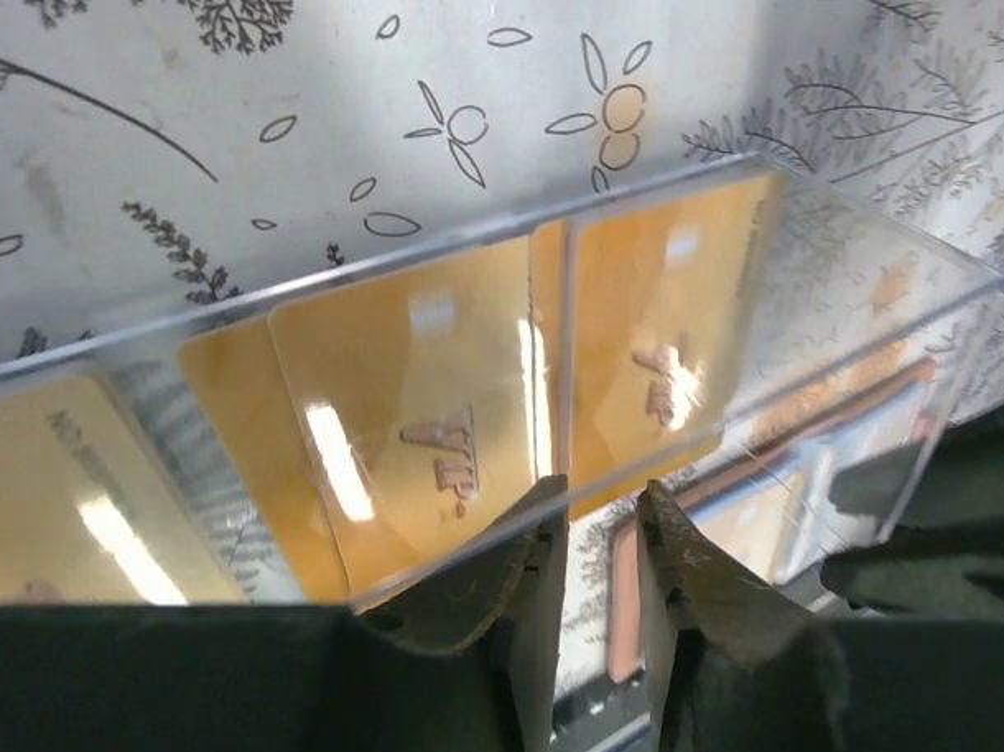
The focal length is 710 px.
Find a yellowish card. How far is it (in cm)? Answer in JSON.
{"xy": [409, 349], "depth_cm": 13.5}
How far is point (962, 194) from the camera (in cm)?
22.2
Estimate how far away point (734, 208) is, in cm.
16.4
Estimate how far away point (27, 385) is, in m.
0.101
